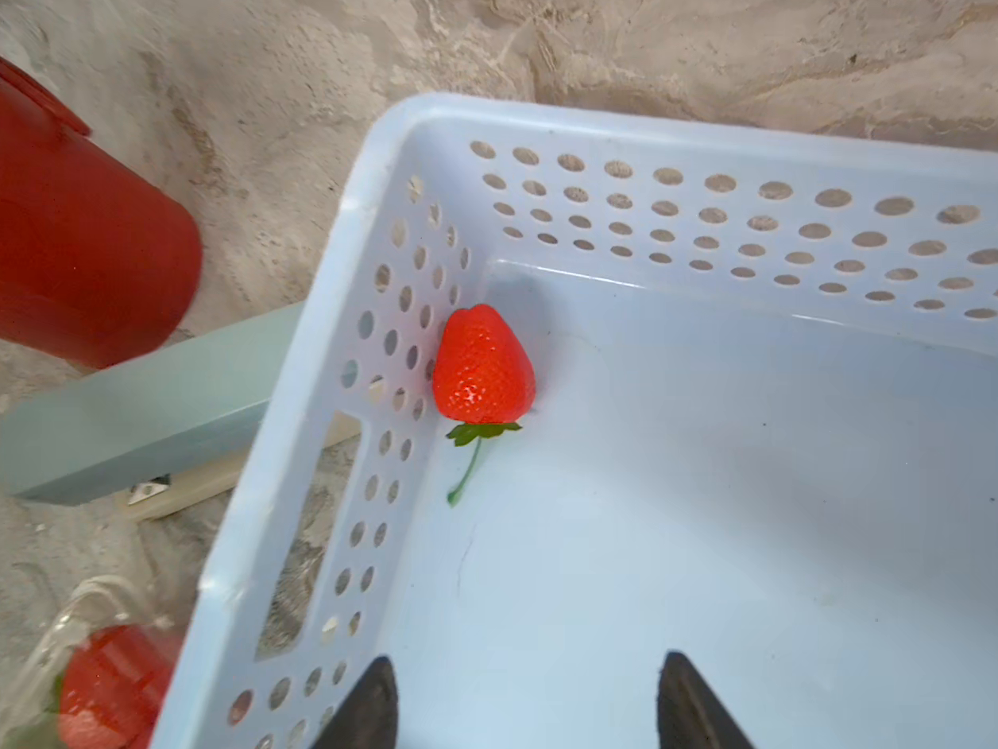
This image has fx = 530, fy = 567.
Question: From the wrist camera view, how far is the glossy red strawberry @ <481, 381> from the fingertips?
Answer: 10.7cm.

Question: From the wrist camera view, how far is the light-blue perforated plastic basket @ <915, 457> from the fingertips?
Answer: 16.4cm.

